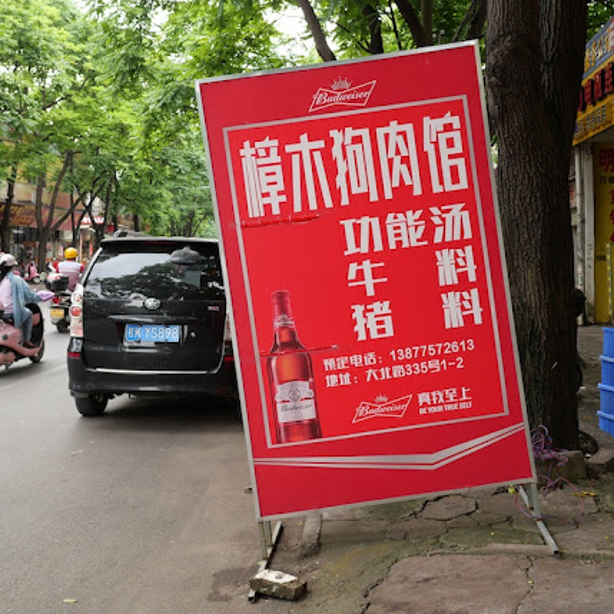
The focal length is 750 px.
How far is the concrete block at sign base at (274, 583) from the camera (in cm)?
332.0
